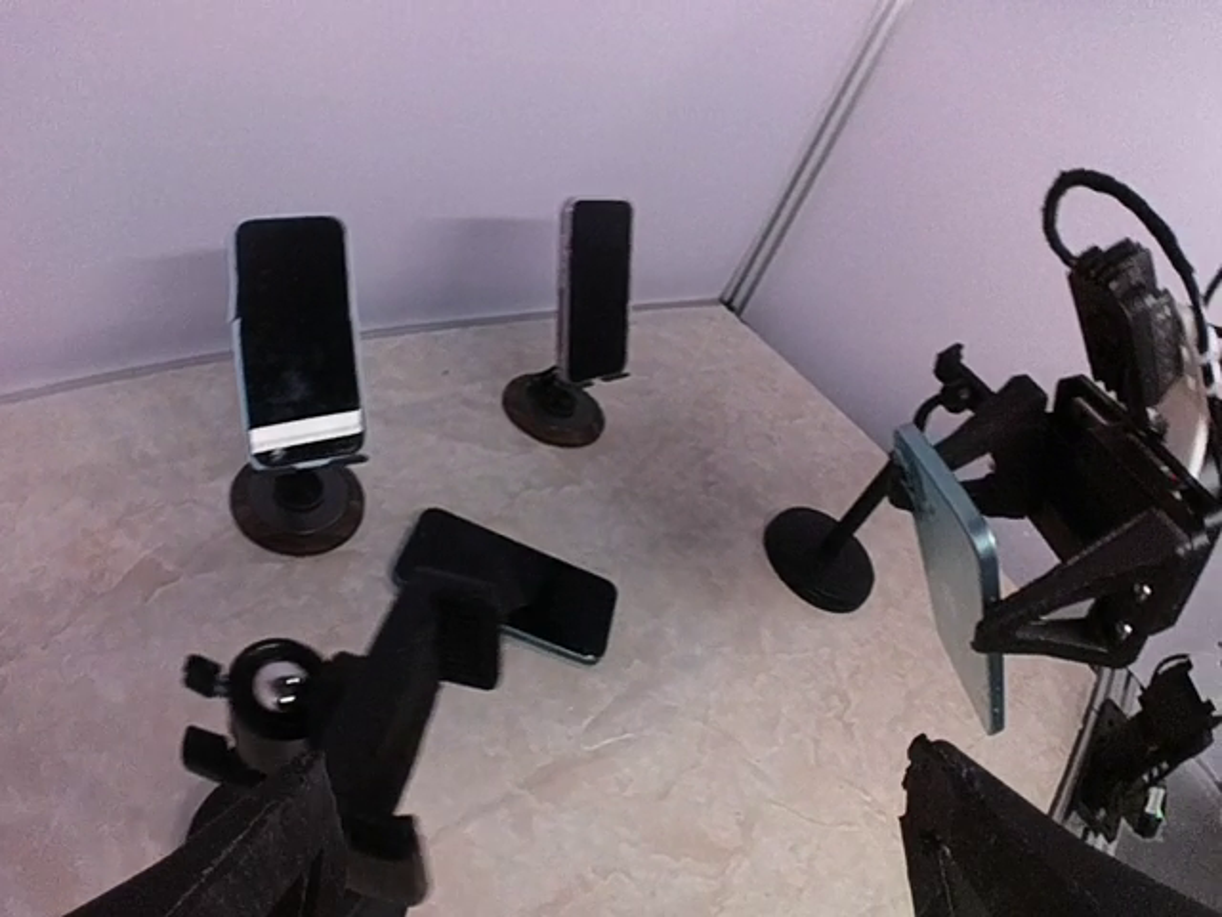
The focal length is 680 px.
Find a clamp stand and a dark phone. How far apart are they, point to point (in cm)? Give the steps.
Clamp stand: at (548, 409), depth ≈ 58.8 cm
Dark phone: at (558, 606), depth ≈ 43.9 cm
Offset across the image ≈ 14.2 cm
Depth offset = 58.8 - 43.9 = 14.9 cm
Total distance = √(offset across the image² + depth offset²) = √(14.2² + 14.9²) = 20.6 cm
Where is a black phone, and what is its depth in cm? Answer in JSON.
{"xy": [294, 325], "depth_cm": 35.4}
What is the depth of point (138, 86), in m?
0.320
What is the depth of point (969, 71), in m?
0.664
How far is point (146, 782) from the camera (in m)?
0.255
